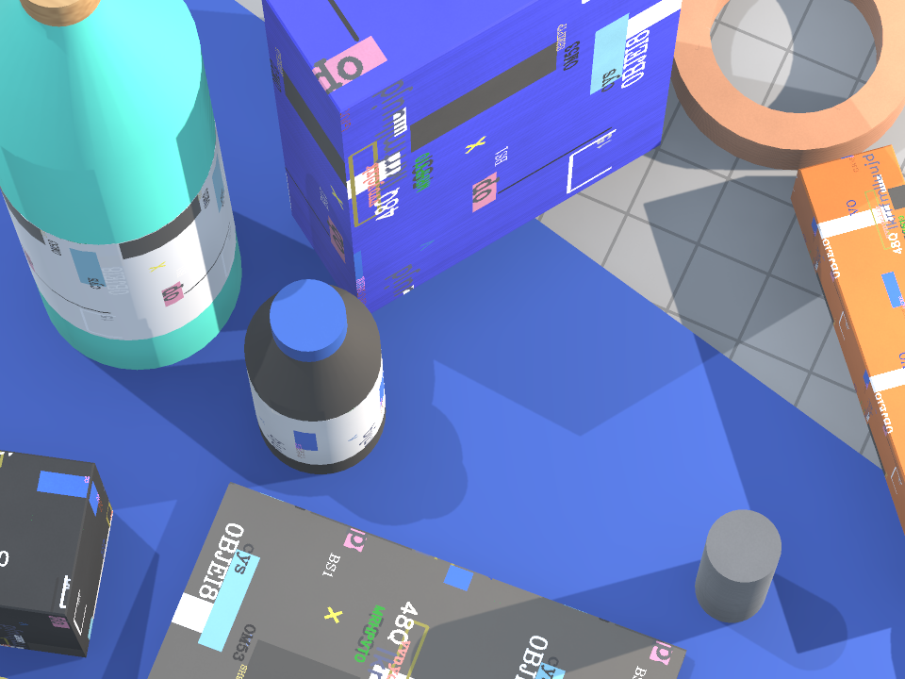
* **measured depth of the point at (x=764, y=504):** 138 centimetres
* **the bottle @ (x=316, y=376)–the cylinder @ (x=737, y=565) distance:** 18 centimetres
* **sensor-to-cylinder @ (x=737, y=565) distance:** 130 centimetres
* **distance from camera to the point at (x=642, y=299):** 141 centimetres
